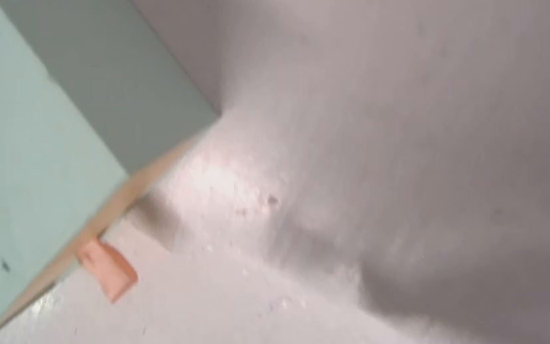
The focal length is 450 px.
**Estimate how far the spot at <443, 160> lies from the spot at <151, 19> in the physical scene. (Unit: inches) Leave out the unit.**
2.8

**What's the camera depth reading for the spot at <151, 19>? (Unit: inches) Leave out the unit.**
4.0

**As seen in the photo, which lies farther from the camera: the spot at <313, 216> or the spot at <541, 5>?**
spot at <313, 216>

